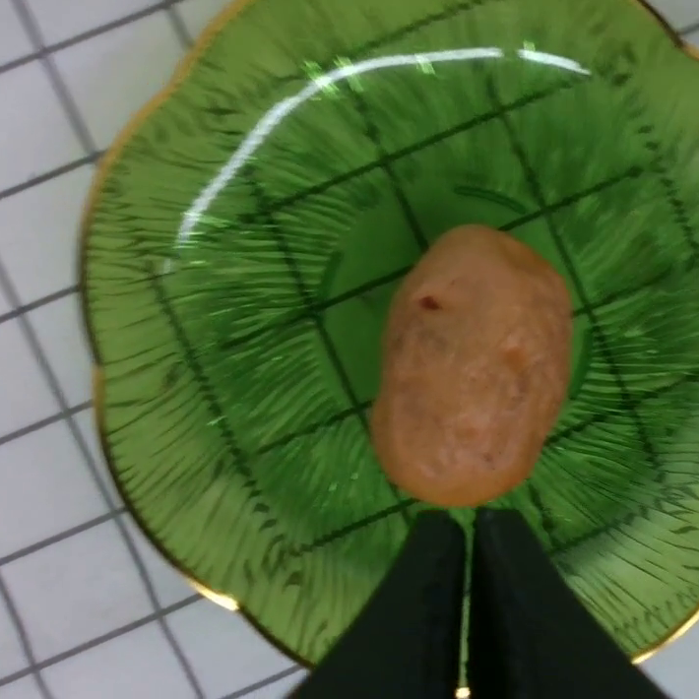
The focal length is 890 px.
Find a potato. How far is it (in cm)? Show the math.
Location: (476, 338)
Endpoints: (383, 347), (565, 390)
Size in the image = √((565 − 383)² + (390 − 347)²) = 187 px
True size ≈ 6.1 cm
Distance = focal length × true size / size in the image = 890 × 6.1 / 187 = 29.0 cm
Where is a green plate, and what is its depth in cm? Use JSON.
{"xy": [375, 116], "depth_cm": 32.0}
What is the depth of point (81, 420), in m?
0.321
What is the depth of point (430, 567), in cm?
9.7
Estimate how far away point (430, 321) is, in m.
0.273
